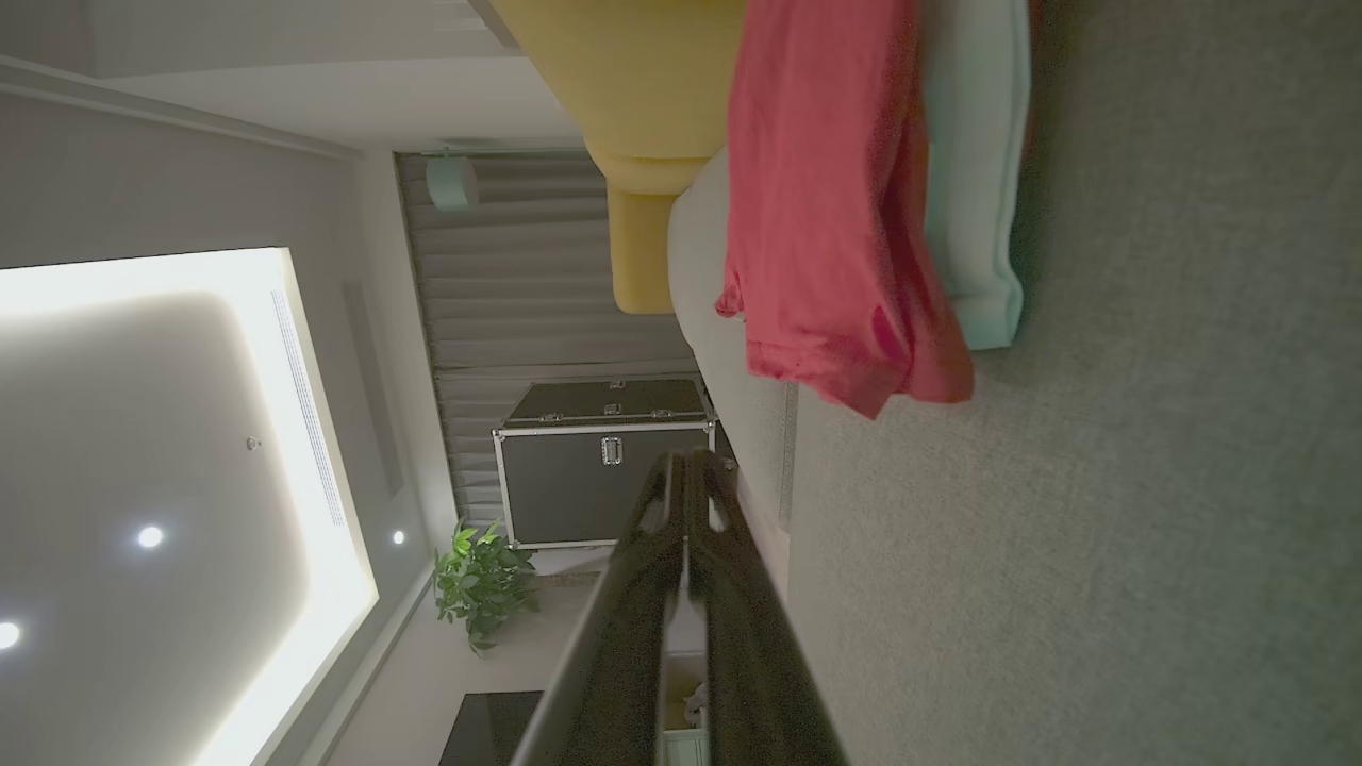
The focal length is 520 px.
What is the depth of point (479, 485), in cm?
409.2
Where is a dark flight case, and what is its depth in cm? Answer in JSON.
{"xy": [607, 456], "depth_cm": 282.5}
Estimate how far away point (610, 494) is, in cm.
290.2
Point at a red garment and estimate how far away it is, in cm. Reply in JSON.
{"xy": [831, 214], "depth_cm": 16.2}
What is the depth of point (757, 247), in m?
0.235
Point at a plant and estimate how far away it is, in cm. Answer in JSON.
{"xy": [479, 579], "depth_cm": 330.2}
